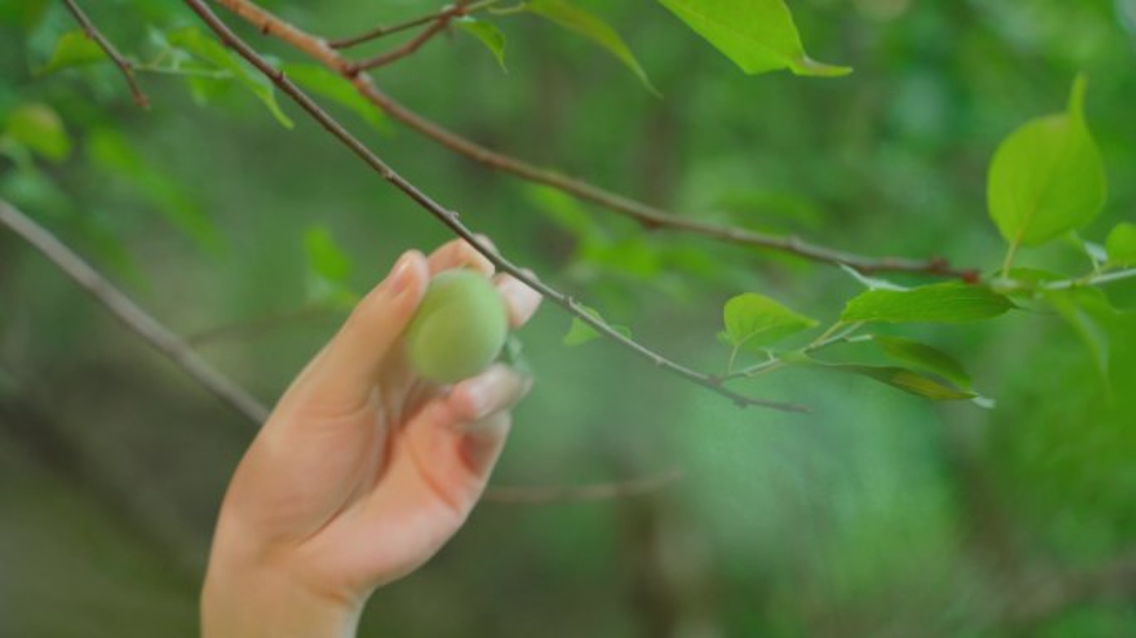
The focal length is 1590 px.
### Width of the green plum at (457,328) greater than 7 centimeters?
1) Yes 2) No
2

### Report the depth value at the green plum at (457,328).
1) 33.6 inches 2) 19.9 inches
2

